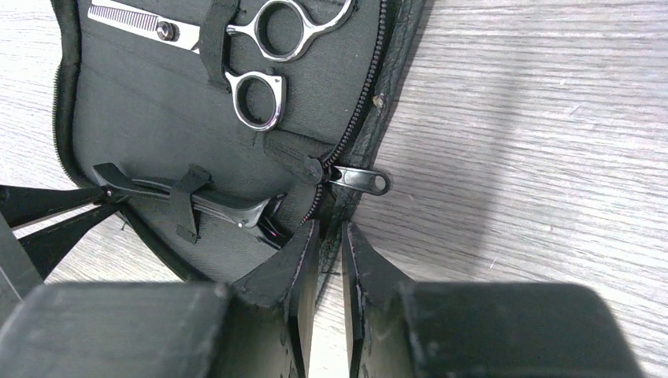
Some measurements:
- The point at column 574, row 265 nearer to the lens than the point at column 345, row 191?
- Yes
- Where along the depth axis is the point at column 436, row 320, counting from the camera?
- Roughly 32 millimetres
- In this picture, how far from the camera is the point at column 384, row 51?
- Roughly 130 millimetres
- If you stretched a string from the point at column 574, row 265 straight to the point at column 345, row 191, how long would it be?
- Roughly 87 millimetres
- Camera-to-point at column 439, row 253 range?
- Roughly 135 millimetres
